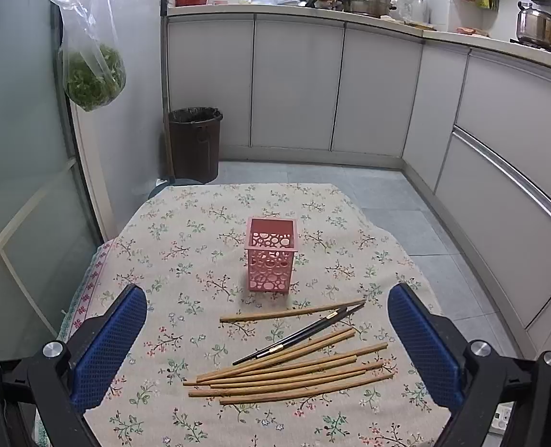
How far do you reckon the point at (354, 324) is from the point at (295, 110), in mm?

1133 mm

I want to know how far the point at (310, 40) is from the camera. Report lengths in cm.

112.6 cm

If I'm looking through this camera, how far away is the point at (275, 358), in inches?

15.1 in

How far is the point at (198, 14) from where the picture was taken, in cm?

103.1 cm

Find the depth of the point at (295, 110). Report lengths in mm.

1331 mm

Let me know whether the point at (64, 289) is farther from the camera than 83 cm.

No

